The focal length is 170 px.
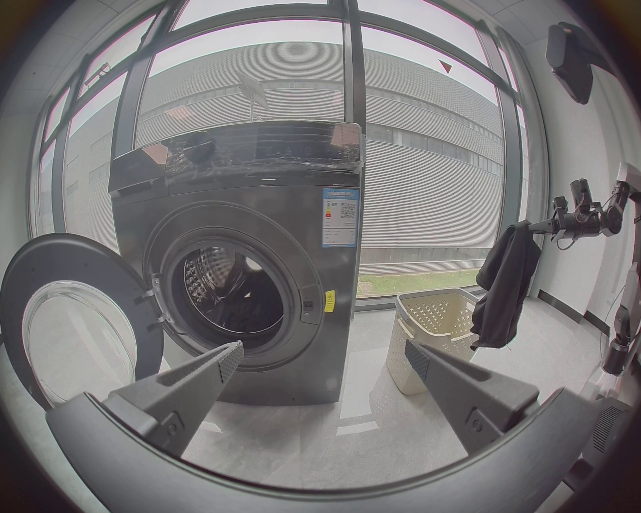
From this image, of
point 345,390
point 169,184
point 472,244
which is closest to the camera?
point 169,184

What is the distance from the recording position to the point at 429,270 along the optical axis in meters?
1.12

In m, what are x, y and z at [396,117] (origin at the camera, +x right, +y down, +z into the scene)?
(0.441, -0.799, 0.778)

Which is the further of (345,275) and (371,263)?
(371,263)

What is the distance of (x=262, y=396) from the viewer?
1.538 ft

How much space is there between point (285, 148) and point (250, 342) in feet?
1.55

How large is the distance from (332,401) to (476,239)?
1497 mm

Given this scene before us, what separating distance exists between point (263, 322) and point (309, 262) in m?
0.25

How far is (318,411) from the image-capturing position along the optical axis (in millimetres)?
499

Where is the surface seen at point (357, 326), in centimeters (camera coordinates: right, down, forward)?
(21.7, 40.9, 96.1)

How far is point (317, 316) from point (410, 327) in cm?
33.5

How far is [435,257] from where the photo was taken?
3.574 feet

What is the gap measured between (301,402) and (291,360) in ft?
0.80

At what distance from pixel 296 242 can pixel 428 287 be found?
123.4 centimetres

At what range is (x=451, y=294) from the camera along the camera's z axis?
660mm

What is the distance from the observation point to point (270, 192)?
28.7 centimetres

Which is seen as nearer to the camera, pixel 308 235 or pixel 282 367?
pixel 308 235

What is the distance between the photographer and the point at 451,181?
0.92m

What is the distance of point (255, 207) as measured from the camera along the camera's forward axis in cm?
29.4

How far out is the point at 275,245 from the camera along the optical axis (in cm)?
32.9

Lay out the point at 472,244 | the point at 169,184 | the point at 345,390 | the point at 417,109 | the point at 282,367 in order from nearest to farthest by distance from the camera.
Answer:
the point at 169,184
the point at 282,367
the point at 345,390
the point at 417,109
the point at 472,244

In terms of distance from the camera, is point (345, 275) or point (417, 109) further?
point (417, 109)

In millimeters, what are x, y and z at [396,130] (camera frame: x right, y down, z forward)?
(435, -724, 804)
